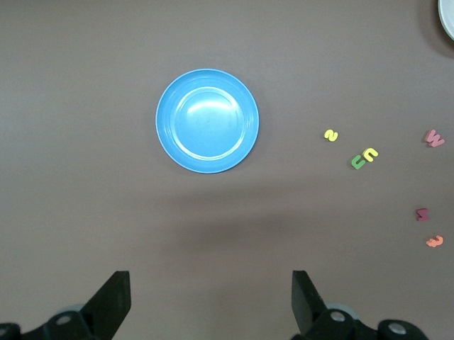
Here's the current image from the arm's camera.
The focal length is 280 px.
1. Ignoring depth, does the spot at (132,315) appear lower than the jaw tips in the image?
yes
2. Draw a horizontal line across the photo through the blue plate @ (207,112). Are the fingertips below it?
yes
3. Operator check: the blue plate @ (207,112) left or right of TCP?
left
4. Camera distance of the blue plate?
542 millimetres
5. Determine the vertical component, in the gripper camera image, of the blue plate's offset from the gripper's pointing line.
up by 147 millimetres
